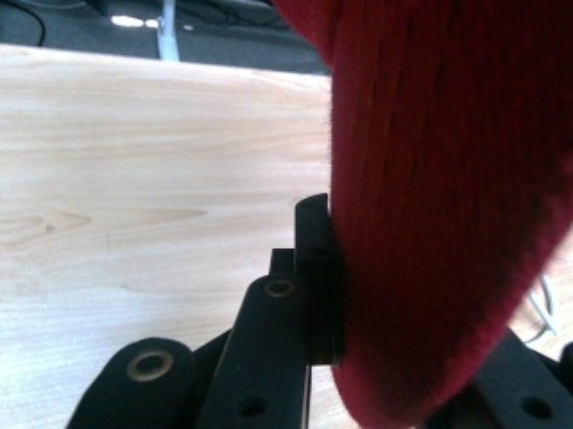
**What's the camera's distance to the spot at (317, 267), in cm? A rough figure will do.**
about 9 cm

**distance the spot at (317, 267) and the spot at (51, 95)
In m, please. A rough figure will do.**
about 0.31 m

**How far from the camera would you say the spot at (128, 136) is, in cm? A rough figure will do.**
about 30 cm

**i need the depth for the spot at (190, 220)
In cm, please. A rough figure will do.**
about 26 cm

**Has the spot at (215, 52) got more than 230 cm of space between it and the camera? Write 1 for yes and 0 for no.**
0

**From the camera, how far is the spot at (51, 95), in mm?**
about 305 mm

